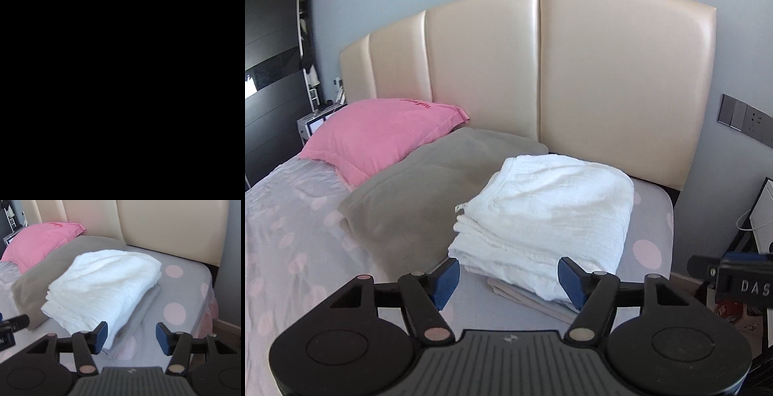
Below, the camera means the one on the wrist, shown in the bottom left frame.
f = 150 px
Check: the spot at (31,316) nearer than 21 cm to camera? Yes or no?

no

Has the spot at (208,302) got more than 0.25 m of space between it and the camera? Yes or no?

yes

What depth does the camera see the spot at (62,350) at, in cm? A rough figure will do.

Roughly 9 cm from the viewpoint.

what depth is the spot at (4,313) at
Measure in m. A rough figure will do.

The spot at (4,313) sits about 0.56 m away.

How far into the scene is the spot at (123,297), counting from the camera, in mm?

I'd estimate 323 mm.

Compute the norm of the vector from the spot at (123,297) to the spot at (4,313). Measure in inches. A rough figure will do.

Straight line: 24 in.

